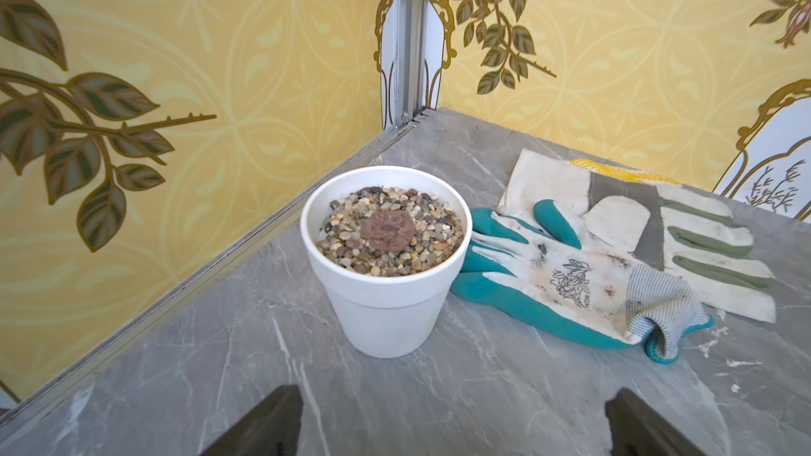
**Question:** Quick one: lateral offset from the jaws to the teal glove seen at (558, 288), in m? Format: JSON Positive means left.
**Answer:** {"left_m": -0.088}

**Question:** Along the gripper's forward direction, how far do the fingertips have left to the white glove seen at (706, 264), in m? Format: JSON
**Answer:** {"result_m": 0.187}

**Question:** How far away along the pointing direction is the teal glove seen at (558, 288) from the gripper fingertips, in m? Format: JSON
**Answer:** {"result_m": 0.141}

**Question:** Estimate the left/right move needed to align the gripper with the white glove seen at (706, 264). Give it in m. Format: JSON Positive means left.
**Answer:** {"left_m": -0.242}

